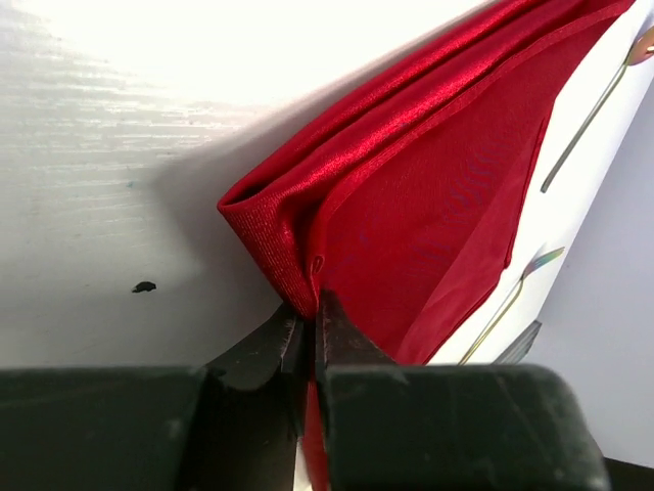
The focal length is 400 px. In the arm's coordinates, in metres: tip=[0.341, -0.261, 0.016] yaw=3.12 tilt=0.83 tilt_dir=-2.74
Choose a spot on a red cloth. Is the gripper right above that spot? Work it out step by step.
Red cloth: pixel (389, 205)
Going straight down, the gripper lands at: (314, 294)
Gap right in the image: about 0.044 m
Gap up in the image: about 0.021 m
Image right, in the arm's axes = (cos(yaw), sin(yaw)) = (cos(3.12), sin(3.12)) = (-1.000, 0.022)
Image up, in the arm's axes = (-sin(yaw), cos(yaw)) = (-0.022, -1.000)
Move = gap right * image right + gap up * image up = 0.044 * (-1.000, 0.022) + 0.021 * (-0.022, -1.000) = (-0.044, -0.020) m
Target = tip + move = (0.341, -0.261) + (-0.044, -0.020) = (0.297, -0.281) m
Length of the move = sqrt((-0.044)^2 + (-0.020)^2) = 0.048 m
Lined up (within 0.02 m)? 0.048 >= 0.02, so no
